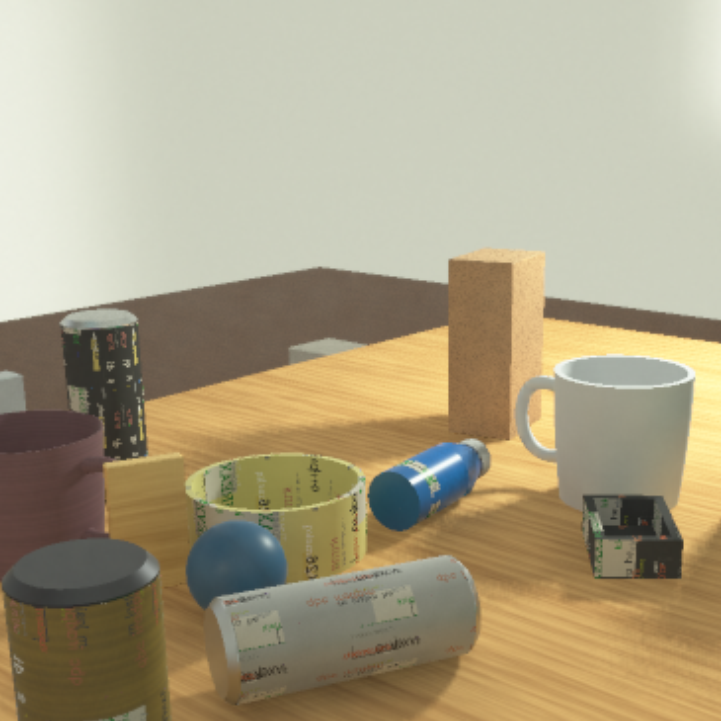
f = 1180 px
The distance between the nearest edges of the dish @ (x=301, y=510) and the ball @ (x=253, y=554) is 0.014 m.
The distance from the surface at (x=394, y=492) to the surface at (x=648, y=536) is 0.175 m.
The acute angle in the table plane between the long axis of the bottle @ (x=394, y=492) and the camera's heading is 35°.
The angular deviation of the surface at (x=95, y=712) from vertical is 0°.
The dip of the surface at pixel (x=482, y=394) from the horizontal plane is 90°.
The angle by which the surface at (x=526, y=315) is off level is 90°.
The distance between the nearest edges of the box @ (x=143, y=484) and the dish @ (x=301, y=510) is 0.010 m.
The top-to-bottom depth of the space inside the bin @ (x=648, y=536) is 0.019 m.
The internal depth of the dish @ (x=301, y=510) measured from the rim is 0.045 m.
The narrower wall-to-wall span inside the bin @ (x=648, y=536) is 0.040 m.
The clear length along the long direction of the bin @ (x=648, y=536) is 0.068 m.
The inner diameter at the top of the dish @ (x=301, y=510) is 0.107 m.
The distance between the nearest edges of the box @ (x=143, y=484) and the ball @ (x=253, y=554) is 0.031 m.
